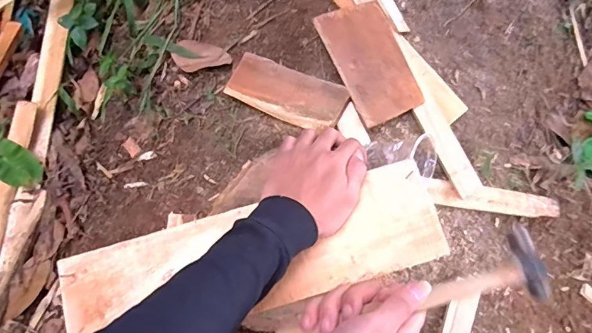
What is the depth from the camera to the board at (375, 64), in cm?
64.3
